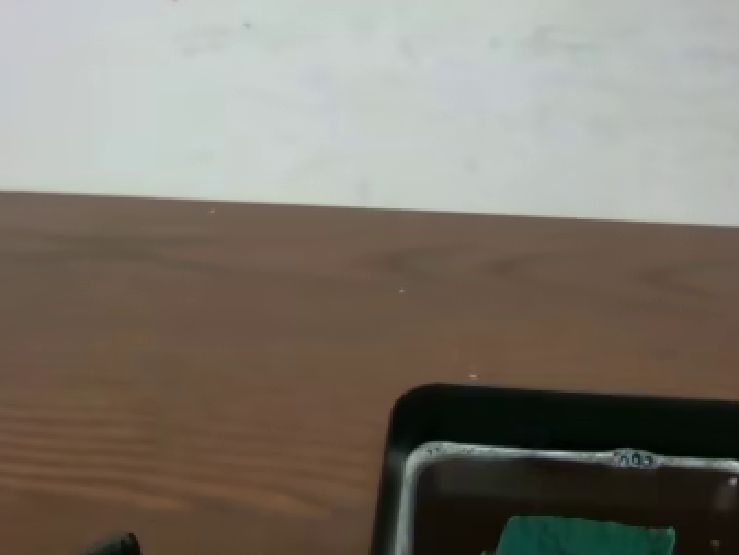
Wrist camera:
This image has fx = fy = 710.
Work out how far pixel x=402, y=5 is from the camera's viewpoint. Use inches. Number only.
21.3
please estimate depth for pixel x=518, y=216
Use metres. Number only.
0.607
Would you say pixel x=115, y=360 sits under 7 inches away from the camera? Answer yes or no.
no
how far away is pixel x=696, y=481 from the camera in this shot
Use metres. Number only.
0.312
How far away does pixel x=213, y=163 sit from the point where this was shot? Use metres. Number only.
0.613
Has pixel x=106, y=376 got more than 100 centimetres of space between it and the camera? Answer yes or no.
no
